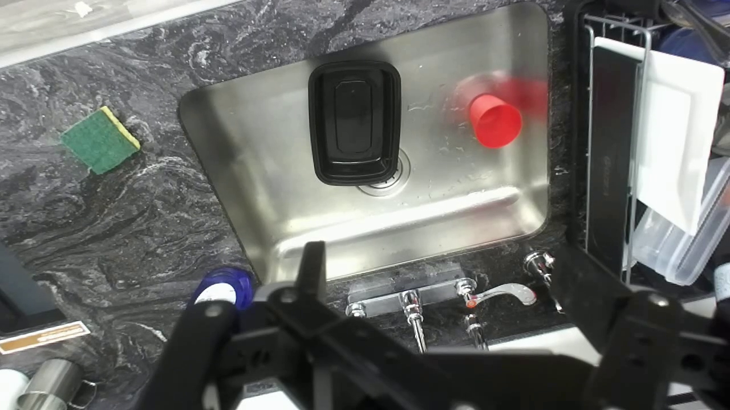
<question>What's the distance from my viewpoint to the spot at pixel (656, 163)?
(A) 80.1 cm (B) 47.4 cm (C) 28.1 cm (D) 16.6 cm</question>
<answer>B</answer>
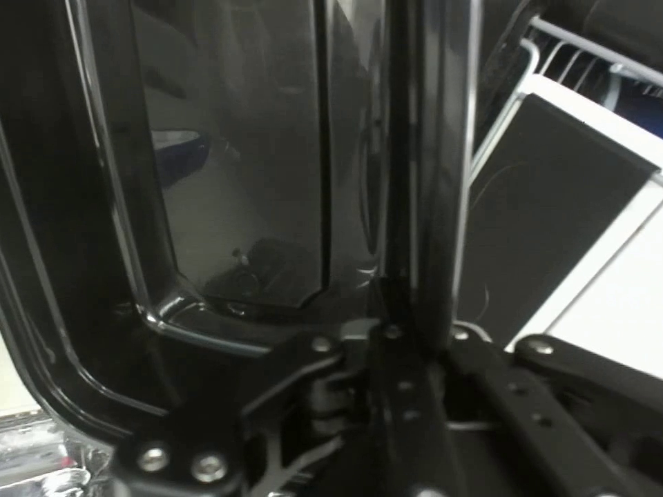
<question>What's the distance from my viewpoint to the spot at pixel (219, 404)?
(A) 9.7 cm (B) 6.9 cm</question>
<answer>A</answer>
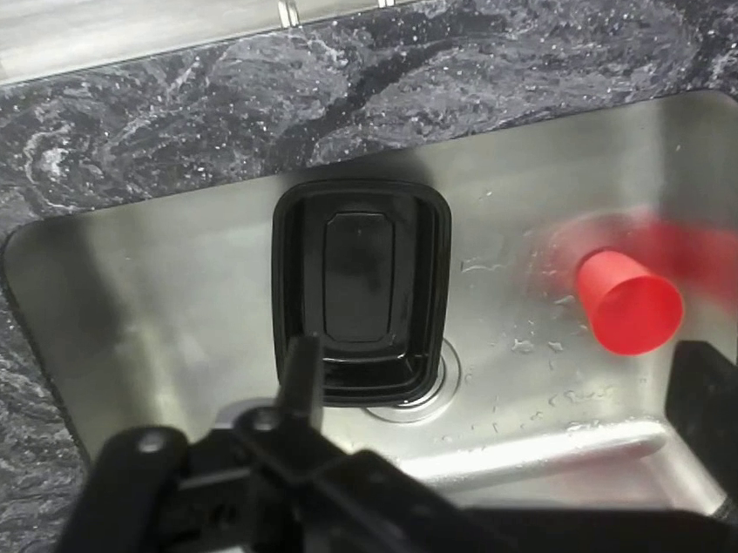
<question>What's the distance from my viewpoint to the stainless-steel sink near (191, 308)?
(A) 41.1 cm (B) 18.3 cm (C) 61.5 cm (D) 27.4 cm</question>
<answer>C</answer>
